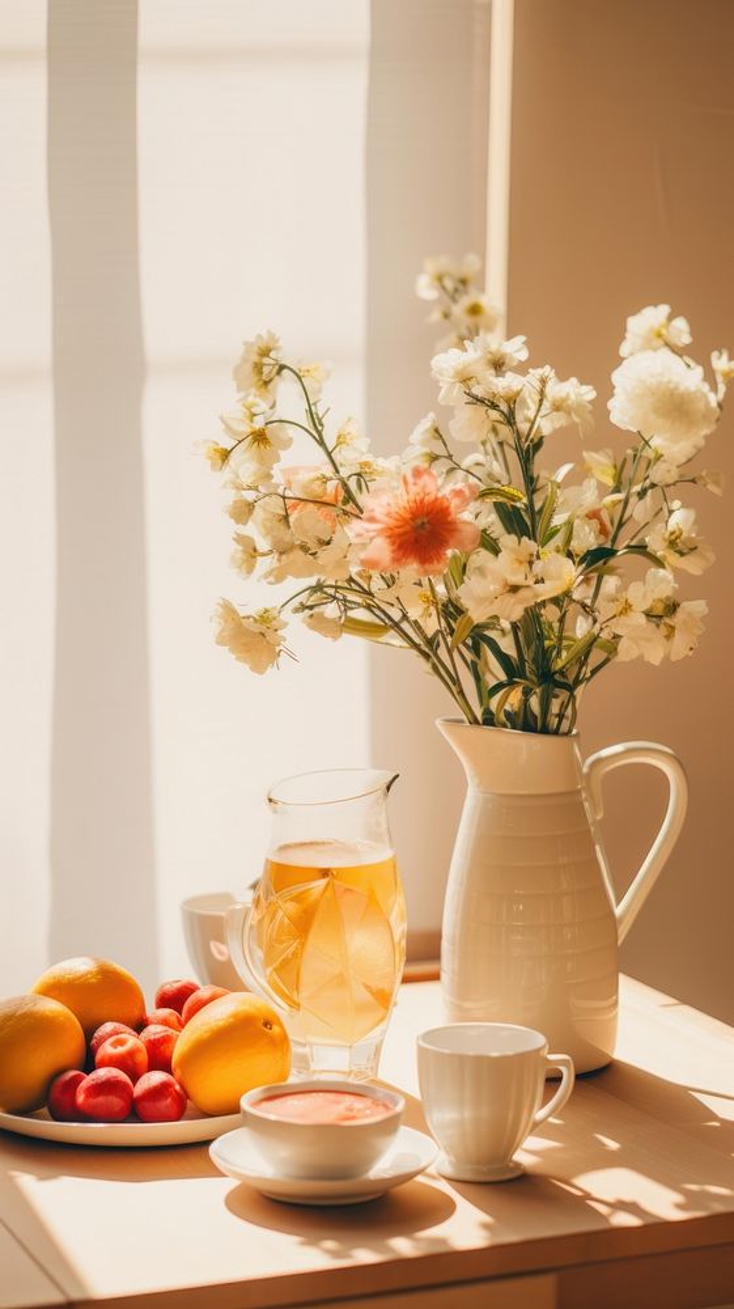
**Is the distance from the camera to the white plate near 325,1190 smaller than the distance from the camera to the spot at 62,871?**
yes

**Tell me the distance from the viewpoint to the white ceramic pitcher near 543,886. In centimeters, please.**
174.4

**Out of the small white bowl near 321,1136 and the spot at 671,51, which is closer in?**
small white bowl near 321,1136

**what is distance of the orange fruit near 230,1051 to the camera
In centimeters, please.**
164.7

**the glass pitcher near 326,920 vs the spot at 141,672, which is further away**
spot at 141,672

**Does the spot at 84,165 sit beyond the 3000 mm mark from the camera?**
no

